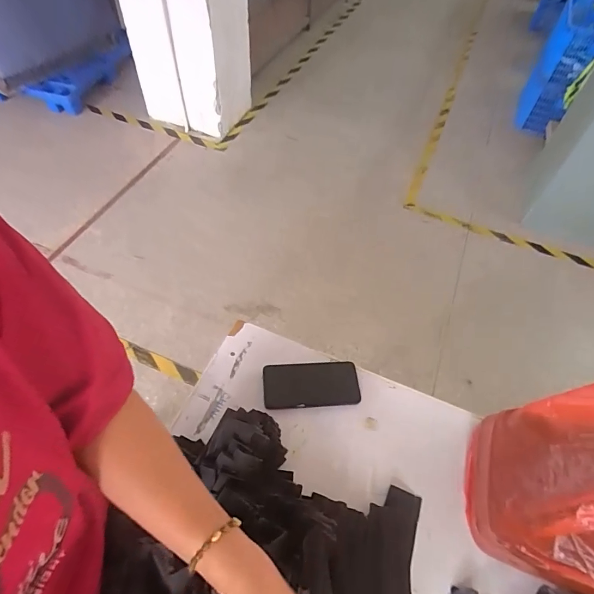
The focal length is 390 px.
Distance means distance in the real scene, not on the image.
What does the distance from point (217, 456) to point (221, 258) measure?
1697 millimetres

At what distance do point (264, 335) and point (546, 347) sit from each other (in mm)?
2319

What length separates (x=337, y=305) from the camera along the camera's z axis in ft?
5.62

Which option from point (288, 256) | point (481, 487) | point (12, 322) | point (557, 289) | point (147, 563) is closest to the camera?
point (12, 322)

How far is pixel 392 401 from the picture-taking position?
26.96 inches

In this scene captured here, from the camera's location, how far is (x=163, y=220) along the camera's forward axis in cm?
216.7

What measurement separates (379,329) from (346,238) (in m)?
0.50

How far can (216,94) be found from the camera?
2.26 metres

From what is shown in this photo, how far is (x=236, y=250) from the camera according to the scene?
7.128 feet

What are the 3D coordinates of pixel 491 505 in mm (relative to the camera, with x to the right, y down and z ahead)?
(259, 277, 524)

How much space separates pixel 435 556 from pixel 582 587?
0.556 ft

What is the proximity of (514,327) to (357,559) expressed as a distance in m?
2.34

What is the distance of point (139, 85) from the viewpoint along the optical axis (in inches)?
96.96

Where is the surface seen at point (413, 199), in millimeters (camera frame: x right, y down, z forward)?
(668, -559, 2253)

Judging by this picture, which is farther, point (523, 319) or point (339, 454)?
point (523, 319)

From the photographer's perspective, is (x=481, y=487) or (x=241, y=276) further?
(x=241, y=276)

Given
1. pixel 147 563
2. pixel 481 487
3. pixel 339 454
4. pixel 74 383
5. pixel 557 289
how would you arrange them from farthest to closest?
pixel 557 289
pixel 339 454
pixel 481 487
pixel 147 563
pixel 74 383

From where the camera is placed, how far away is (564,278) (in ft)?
7.13

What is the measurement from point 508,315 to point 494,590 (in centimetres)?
223.4

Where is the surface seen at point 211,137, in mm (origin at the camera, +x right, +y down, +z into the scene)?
(-532, -992, 2447)

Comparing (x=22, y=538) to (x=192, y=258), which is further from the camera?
(x=192, y=258)

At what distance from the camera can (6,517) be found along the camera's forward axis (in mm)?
251

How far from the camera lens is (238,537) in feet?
1.11
